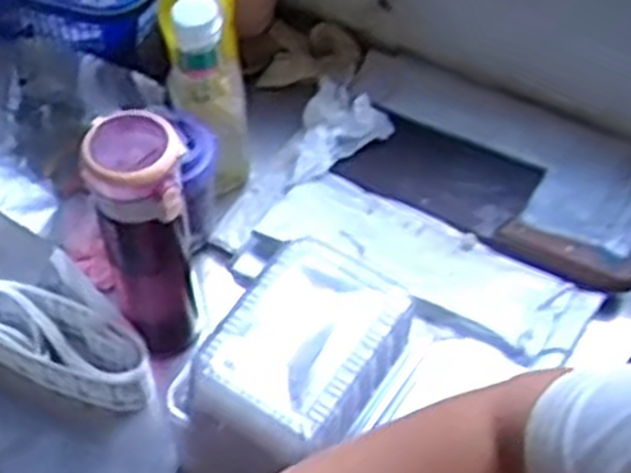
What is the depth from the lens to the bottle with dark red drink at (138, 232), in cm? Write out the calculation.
Edge pixels: (136, 109), (154, 356)
Actual span across the view: about 19.9 cm
Apparent span = sqrt((154 - 136)^2 + (356 - 109)^2) = 248 px
Focal length: about 970 px
Depth = focal length * actual span / apparent span = 970 * 19.9 / 248 = 77.8 cm
